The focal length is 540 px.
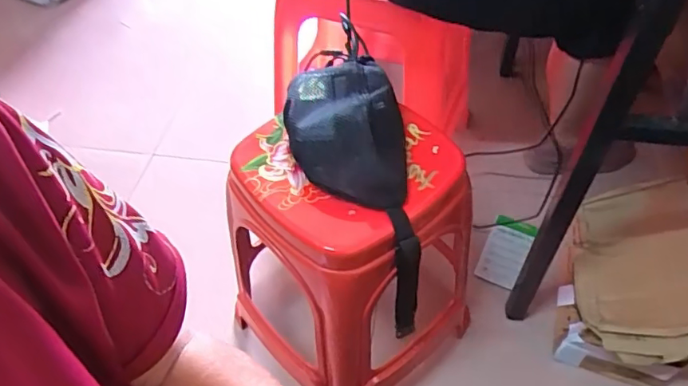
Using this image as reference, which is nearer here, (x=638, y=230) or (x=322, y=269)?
(x=322, y=269)

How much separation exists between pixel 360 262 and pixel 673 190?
61.7 centimetres

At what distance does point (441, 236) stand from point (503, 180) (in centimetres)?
50.5

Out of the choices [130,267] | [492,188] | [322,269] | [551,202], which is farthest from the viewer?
[492,188]

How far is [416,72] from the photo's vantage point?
40.12 inches

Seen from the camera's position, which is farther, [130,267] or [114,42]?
[114,42]

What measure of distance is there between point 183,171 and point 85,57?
504 mm

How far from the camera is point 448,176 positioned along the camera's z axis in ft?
2.265

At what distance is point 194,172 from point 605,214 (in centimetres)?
89.3

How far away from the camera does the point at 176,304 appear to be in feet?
1.096

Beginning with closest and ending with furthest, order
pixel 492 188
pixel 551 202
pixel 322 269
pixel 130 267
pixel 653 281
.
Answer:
pixel 130 267
pixel 322 269
pixel 653 281
pixel 551 202
pixel 492 188

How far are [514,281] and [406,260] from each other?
49.2 centimetres

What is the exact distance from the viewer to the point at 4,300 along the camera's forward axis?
206 millimetres

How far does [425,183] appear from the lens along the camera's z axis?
2.159 feet

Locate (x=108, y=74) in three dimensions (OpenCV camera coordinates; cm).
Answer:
(-65.6, -33.0, 150.2)

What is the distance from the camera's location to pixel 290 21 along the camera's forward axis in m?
0.947

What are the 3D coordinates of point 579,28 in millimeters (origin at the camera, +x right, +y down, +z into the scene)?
(397, -278, 911)

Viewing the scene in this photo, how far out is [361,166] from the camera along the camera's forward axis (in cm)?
66.1

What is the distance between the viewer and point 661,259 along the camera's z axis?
0.881 metres

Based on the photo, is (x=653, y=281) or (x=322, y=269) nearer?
(x=322, y=269)

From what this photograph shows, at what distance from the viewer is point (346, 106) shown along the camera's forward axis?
0.658 meters

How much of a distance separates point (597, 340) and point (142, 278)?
794 millimetres

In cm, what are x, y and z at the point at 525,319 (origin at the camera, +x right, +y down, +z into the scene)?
(34.8, 24.3, 103.6)
